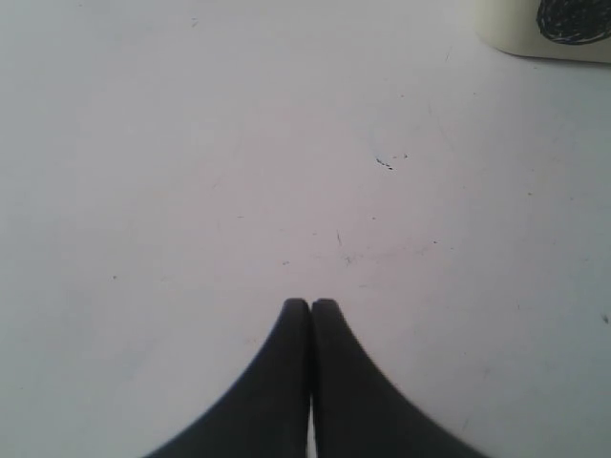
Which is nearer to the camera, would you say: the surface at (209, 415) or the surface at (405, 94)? surface at (209, 415)
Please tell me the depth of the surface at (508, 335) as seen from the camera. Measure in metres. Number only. 0.229
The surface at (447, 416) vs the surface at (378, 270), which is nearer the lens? surface at (447, 416)
